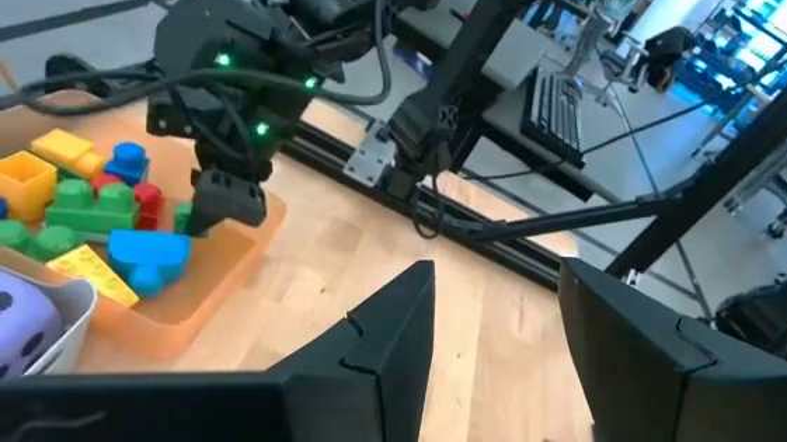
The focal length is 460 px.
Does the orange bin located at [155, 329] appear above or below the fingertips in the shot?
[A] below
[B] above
A
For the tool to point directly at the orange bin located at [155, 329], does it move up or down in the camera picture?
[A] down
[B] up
A
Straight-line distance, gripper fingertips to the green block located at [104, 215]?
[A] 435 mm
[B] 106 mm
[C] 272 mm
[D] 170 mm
A
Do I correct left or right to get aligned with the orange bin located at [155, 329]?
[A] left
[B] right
A
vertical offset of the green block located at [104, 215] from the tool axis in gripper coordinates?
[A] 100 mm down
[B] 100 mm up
A
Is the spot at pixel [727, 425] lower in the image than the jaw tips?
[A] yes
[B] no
A
